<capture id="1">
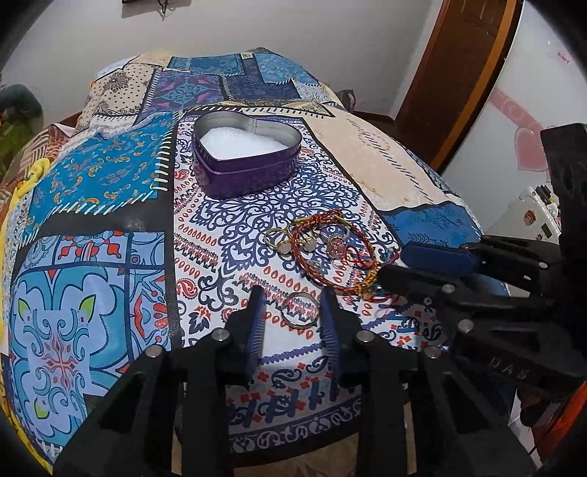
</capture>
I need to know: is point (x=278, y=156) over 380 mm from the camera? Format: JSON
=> {"result": false}
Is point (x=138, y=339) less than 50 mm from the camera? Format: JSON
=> {"result": false}
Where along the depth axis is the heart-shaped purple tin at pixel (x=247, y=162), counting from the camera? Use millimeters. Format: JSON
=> {"result_mm": 151}
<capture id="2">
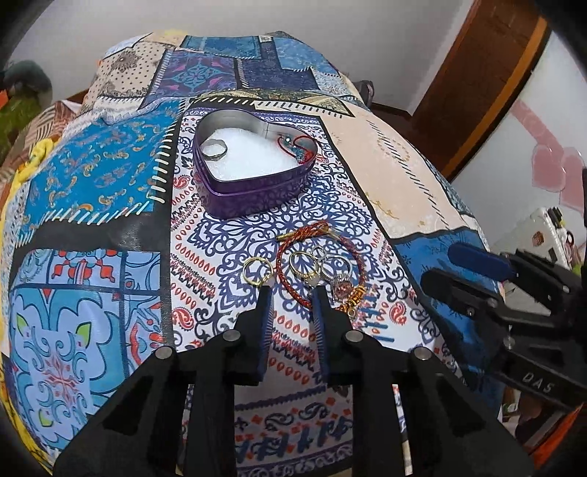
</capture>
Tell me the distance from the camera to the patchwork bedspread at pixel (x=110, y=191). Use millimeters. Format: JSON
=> {"result_mm": 146}
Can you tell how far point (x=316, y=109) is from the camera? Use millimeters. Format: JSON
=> {"result_mm": 283}
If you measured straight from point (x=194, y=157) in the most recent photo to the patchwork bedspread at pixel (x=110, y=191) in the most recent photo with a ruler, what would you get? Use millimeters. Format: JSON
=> {"result_mm": 90}
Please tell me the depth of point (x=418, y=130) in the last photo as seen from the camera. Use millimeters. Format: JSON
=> {"result_mm": 1715}
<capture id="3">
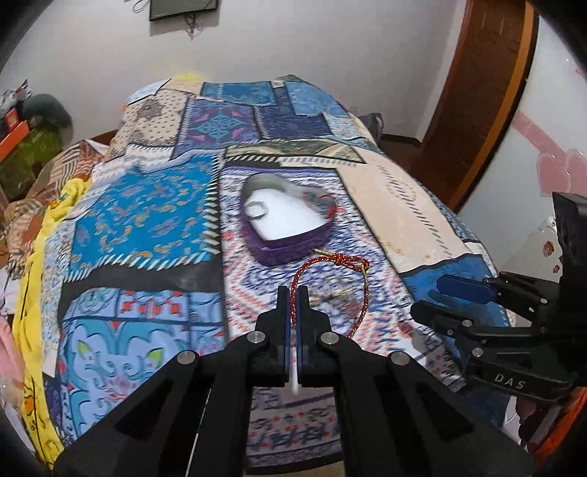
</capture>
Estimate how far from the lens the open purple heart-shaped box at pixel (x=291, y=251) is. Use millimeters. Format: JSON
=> {"result_mm": 198}
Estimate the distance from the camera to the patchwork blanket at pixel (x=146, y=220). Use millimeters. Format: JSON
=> {"result_mm": 220}
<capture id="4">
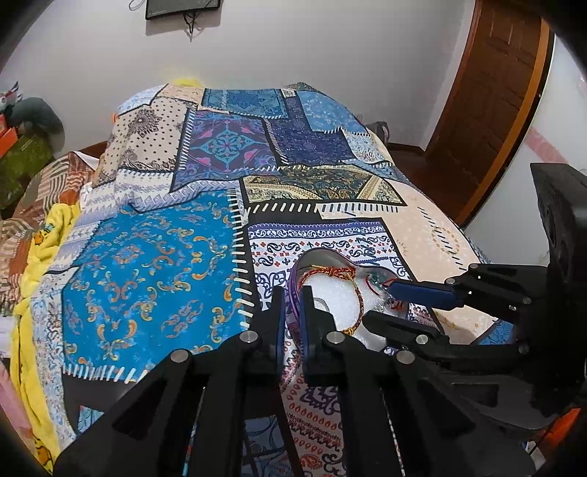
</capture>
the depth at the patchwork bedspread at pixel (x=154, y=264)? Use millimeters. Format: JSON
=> {"result_mm": 186}
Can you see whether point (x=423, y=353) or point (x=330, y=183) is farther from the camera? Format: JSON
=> {"result": "point (x=330, y=183)"}
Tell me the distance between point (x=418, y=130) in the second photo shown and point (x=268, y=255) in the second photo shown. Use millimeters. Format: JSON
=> {"result_mm": 2207}
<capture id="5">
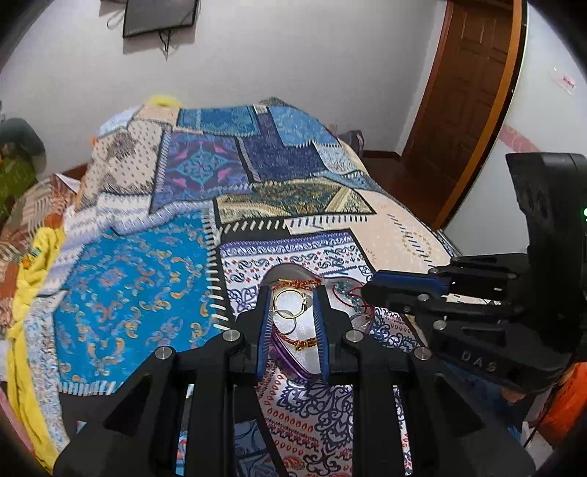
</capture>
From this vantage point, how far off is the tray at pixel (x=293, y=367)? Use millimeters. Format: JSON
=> {"result_mm": 143}
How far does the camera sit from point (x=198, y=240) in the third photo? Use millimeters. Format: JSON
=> {"result_mm": 213}
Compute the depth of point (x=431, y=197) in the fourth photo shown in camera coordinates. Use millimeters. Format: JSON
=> {"result_mm": 1499}
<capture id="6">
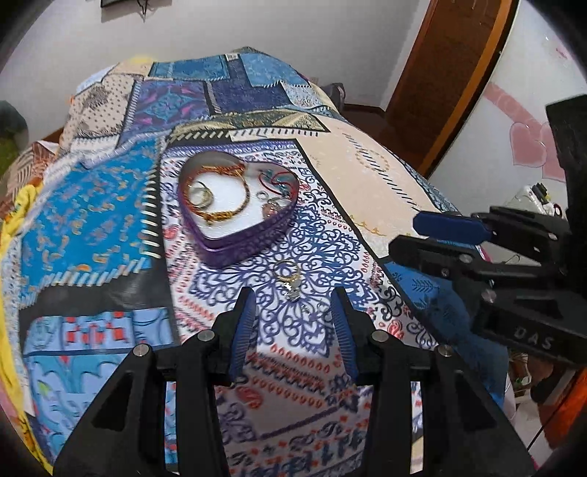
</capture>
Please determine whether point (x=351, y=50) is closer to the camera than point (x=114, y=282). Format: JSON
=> {"result": false}
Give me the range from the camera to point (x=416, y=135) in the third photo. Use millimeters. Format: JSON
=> {"result_mm": 1907}
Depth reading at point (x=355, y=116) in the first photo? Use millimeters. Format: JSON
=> {"result_mm": 386}
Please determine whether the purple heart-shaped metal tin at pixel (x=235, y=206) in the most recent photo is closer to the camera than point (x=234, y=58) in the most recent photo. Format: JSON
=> {"result": true}
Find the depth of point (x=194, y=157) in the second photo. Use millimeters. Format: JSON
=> {"result_mm": 145}
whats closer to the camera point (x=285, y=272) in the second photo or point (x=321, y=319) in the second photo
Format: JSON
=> {"result": "point (x=321, y=319) in the second photo"}
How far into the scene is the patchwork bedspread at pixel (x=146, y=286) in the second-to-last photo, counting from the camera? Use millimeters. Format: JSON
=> {"result_mm": 192}
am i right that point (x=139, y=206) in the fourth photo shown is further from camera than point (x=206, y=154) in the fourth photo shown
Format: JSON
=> {"result": false}
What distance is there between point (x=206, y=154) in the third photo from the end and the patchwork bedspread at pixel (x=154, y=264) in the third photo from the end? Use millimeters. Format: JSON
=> {"result_mm": 305}
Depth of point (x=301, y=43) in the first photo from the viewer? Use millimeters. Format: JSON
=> {"result_mm": 1109}
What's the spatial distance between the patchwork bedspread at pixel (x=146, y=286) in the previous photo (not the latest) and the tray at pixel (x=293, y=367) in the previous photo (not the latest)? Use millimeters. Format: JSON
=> {"result_mm": 165}
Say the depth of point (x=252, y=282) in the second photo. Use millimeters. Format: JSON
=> {"result_mm": 130}
